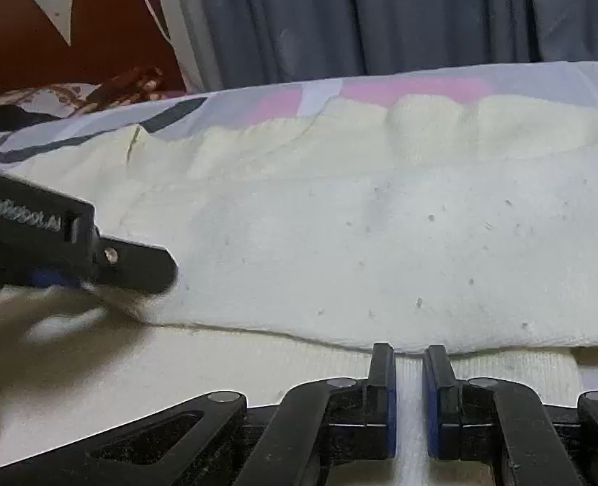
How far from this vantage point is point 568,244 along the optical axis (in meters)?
0.147

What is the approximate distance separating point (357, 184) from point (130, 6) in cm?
128.2

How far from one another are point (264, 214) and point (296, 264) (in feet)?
0.125

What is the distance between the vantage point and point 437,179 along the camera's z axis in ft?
0.617

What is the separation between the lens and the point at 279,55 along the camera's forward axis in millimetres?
1171

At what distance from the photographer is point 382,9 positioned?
107.0 cm

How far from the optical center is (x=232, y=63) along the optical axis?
125.3 cm

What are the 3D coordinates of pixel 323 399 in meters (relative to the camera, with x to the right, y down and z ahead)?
(0.004, 0.028, 0.095)

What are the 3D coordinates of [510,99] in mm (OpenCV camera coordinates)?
(112, -78, 264)

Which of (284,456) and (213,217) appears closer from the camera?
(284,456)

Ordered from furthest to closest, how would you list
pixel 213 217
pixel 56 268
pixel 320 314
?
pixel 213 217, pixel 320 314, pixel 56 268

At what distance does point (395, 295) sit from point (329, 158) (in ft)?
0.406

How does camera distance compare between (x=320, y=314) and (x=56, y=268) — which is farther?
(x=320, y=314)

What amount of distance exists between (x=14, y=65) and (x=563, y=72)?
1.611 m

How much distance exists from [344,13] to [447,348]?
1099mm

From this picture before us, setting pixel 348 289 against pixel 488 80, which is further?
pixel 488 80

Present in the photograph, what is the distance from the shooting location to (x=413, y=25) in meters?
1.092

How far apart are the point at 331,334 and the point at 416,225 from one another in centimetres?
4.8

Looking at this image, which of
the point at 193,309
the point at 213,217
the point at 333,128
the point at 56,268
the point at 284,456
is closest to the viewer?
the point at 284,456

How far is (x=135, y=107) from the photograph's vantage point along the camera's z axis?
0.430m

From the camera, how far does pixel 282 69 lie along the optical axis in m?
1.194

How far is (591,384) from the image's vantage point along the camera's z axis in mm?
117

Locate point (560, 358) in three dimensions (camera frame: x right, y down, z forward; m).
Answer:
(0.068, 0.031, 0.126)
